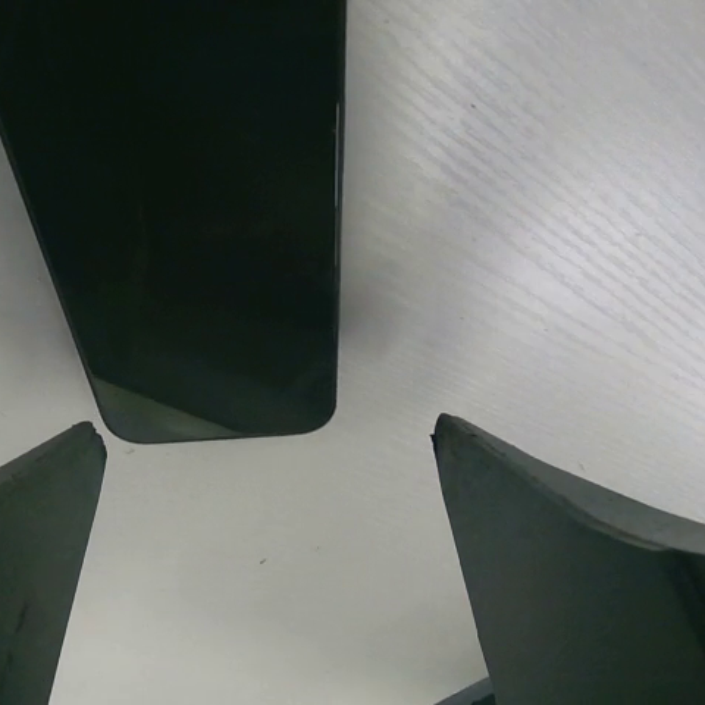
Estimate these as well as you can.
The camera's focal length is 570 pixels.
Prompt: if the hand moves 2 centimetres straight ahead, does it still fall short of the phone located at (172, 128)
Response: yes

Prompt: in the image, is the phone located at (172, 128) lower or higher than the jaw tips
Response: higher

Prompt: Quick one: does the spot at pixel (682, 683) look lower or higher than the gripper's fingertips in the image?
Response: lower

